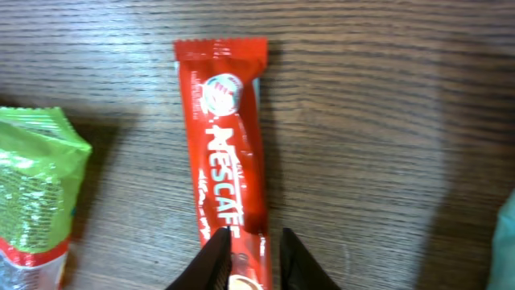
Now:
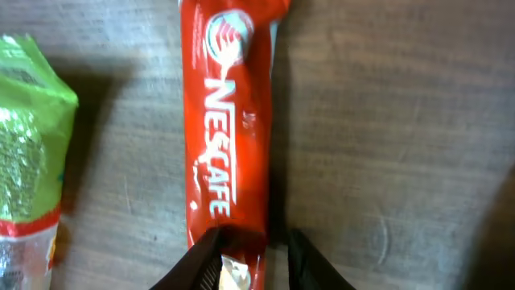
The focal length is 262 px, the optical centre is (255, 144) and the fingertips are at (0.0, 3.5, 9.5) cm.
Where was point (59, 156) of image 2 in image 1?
[73, 195]
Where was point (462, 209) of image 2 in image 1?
[404, 238]
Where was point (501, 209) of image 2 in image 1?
[435, 237]
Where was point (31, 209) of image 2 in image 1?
[48, 241]
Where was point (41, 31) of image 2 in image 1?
[56, 87]
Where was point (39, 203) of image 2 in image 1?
[54, 235]
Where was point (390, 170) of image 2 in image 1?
[349, 206]
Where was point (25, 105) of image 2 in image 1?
[45, 155]
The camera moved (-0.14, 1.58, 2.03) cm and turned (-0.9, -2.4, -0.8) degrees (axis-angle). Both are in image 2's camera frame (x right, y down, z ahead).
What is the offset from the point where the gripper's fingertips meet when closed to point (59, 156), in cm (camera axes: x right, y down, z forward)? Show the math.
In image 1: (73, 195)
Lens distortion: small
With the camera's turn undone = (73, 195) rotated by (0.9, 2.4, 0.8) degrees = (89, 187)
Shift in y = 187 - 156 = 31 px
Pixels from centre = 187 - 144 = 43 px
Depth = (focal length × move down - pixels from centre × move ahead) / shift = (262 × 1.58 - 43 × 2.03) / 31 = (413.96 - 87.29) / 31 = 326.67 / 31 = 10.5 cm
Right of the camera = (x - centre x) × depth / focal length = (59 - 255) × 10.5 / 262 = -7.9 cm
Down from the camera = (y - centre y) × depth / focal length = (156 - 144) × 10.5 / 262 = 0.5 cm
From the fingertips = (right, down, depth) - fingertips = (-7.9, 0.5, 10.5) - (0.0, 3.5, 9.5) = (-7.9, -3.0, 1.0) cm
Would the fingertips close on that exact spot? no
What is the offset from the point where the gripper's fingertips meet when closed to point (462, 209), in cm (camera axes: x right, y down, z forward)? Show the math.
In image 1: (404, 238)
Lens distortion: small
With the camera's turn undone = (404, 238) rotated by (0.9, 2.4, 0.8) degrees = (417, 238)
Shift in x = 417 - 462 = -45 px
Pixels from centre = 417 - 255 = 162 px
Depth = (focal length × move right - pixels from centre × move ahead) / shift = (262 × (-0.14) - 162 × 2.03) / (-45) = (-36.68 - 328.86) / (-45) = -365.54 / (-45) = 8.1 cm
Right of the camera = (x - centre x) × depth / focal length = (462 - 255) × 8.1 / 262 = 6.4 cm
Down from the camera = (y - centre y) × depth / focal length = (209 - 144) × 8.1 / 262 = 2.0 cm
From the fingertips = (right, down, depth) - fingertips = (6.4, 2.0, 8.1) - (0.0, 3.5, 9.5) = (6.4, -1.5, -1.4) cm
Would the fingertips close on that exact spot? no
